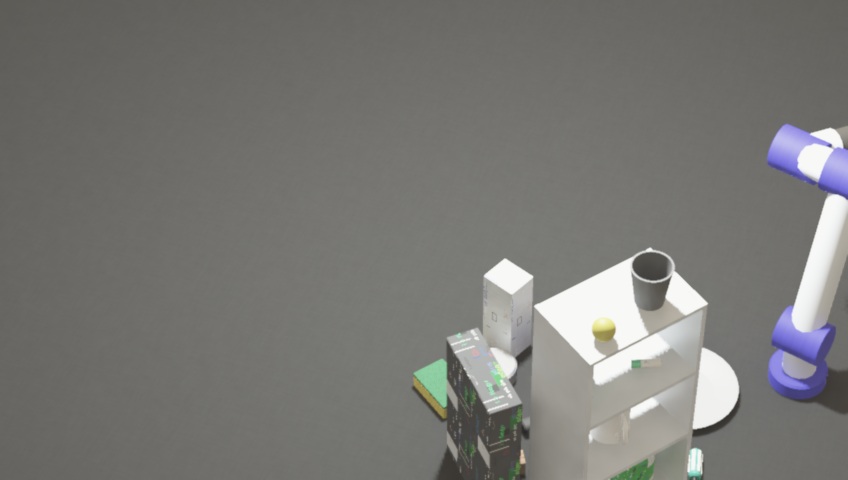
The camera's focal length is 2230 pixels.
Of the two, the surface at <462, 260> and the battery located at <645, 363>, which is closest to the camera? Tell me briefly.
Should be the battery located at <645, 363>.

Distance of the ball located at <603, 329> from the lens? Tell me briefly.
Around 3.52 meters.

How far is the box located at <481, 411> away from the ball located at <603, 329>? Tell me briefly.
Straight line: 0.32 meters.

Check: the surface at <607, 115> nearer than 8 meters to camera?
Yes.

